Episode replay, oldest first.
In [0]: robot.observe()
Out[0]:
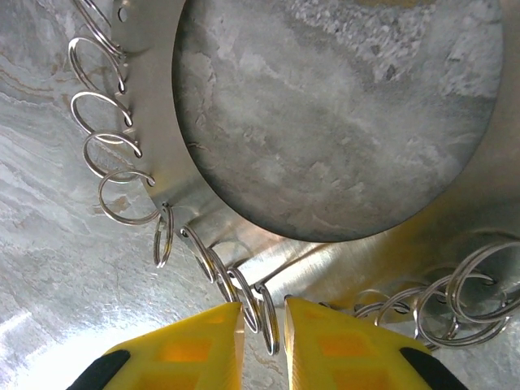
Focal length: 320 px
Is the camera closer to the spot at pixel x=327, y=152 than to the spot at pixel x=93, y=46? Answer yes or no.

Yes

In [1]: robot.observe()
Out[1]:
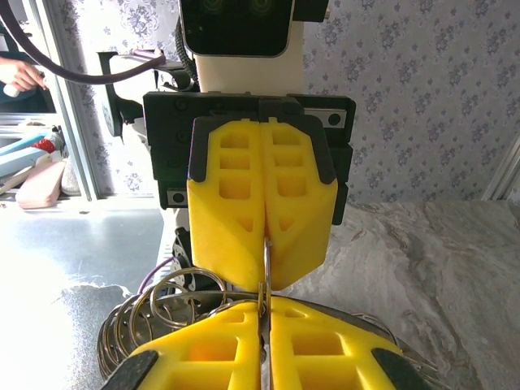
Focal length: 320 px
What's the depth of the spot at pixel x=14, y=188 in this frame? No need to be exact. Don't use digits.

Seventy-one centimetres

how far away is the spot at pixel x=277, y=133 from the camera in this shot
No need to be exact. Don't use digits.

Twelve centimetres

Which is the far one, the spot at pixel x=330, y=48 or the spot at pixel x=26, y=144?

The spot at pixel x=26, y=144

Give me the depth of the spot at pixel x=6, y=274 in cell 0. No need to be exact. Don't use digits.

Twenty centimetres

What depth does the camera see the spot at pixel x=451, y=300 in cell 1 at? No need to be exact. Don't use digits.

Fifty-two centimetres

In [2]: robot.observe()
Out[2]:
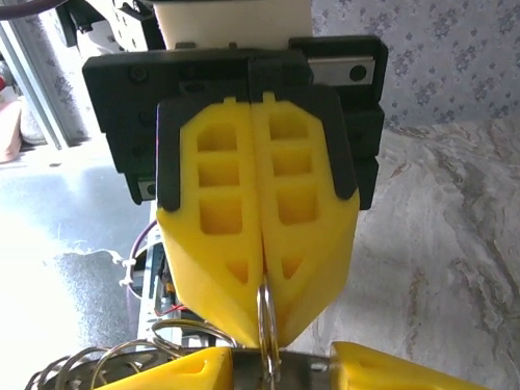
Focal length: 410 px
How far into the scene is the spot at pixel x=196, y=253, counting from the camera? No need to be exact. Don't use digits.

Nine centimetres

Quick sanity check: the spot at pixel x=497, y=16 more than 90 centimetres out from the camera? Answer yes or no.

No

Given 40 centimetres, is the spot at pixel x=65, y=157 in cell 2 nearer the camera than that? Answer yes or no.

No

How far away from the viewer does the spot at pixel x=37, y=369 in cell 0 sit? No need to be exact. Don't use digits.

Twenty-two centimetres

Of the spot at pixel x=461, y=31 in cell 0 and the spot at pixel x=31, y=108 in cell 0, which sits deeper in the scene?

The spot at pixel x=31, y=108 in cell 0

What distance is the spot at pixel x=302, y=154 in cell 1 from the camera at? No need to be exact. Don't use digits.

Twelve centimetres

